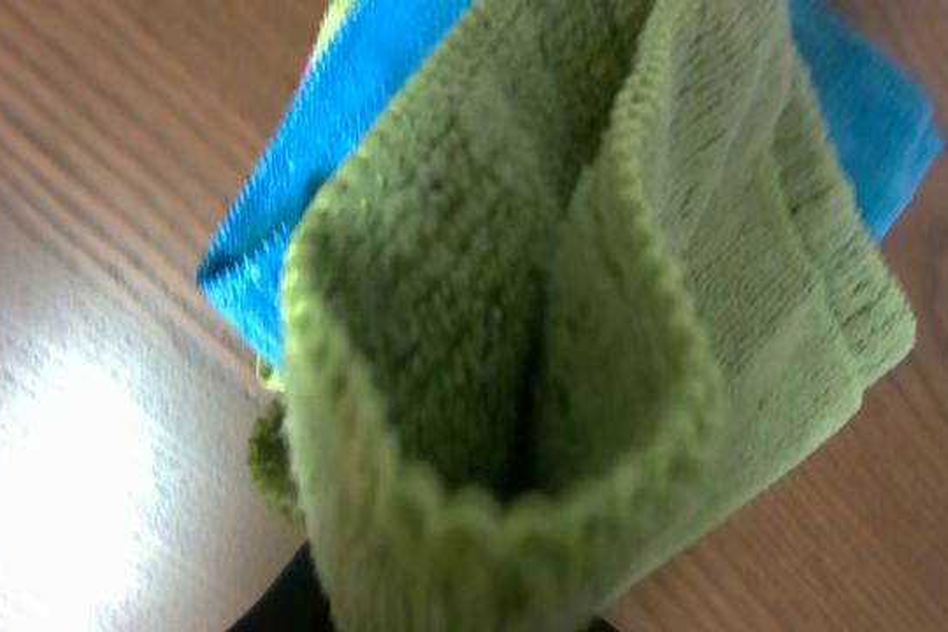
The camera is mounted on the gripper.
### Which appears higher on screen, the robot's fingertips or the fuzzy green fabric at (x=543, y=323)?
the fuzzy green fabric at (x=543, y=323)

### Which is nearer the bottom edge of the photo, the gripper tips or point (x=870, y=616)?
point (x=870, y=616)

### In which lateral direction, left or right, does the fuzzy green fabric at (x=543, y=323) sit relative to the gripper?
right

